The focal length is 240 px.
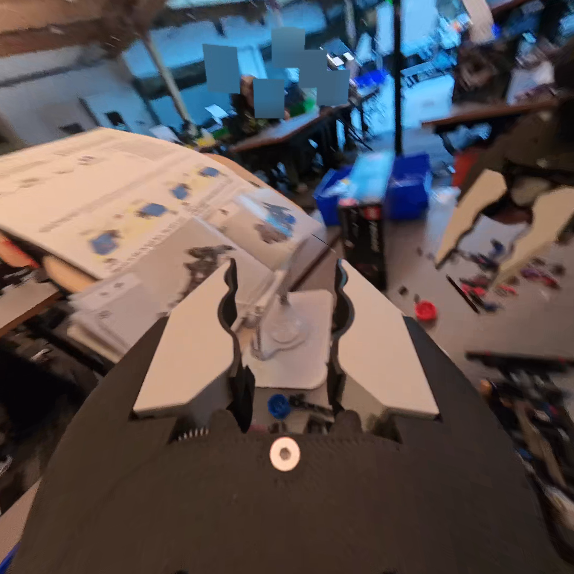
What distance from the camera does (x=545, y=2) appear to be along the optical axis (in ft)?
5.270

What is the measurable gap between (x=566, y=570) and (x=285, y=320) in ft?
1.350

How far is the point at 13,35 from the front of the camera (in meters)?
3.860

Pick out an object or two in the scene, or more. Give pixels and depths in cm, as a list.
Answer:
- open instruction booklet (124,198): 31.3 cm

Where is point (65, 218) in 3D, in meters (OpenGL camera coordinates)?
(-0.250, 0.077, -0.273)

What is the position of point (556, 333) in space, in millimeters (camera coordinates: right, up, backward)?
(372, -65, -332)

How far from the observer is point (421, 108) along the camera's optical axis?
112.64 inches

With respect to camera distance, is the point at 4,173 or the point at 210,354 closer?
the point at 210,354

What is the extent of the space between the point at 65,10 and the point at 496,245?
22.805ft

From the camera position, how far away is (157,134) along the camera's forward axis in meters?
4.001

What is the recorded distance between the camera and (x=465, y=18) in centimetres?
391.6

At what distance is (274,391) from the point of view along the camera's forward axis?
39.9 cm

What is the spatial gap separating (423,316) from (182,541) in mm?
433

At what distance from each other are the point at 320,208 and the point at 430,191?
31.6 cm

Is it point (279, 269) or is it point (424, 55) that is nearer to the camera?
point (279, 269)

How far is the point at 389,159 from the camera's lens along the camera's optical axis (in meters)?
0.486

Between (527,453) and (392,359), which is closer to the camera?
(392,359)

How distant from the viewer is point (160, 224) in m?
0.312
